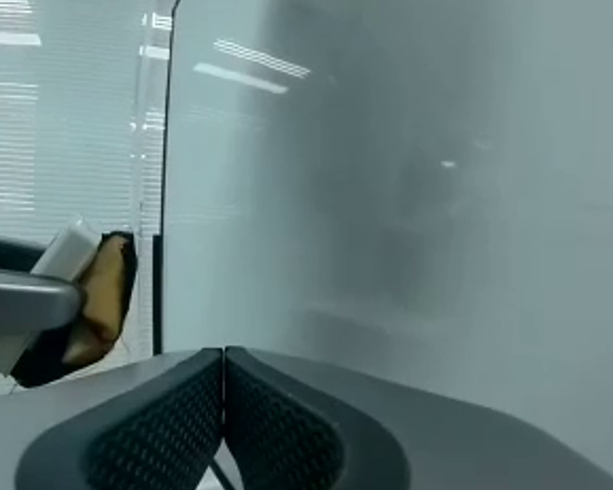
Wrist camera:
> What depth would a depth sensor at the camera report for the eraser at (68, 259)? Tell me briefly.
The camera is separated from the eraser at (68, 259) by 15.2cm.
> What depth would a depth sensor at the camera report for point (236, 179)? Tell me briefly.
The camera is separated from point (236, 179) by 36.2cm.
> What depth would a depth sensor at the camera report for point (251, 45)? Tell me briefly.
The camera is separated from point (251, 45) by 31.6cm.
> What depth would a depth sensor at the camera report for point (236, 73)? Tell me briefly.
The camera is separated from point (236, 73) by 35.0cm.
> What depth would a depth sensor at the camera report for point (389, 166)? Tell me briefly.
The camera is separated from point (389, 166) by 19.5cm.
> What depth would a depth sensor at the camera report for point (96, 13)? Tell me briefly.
The camera is separated from point (96, 13) by 82.3cm.
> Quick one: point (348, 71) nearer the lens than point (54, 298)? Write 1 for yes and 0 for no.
0
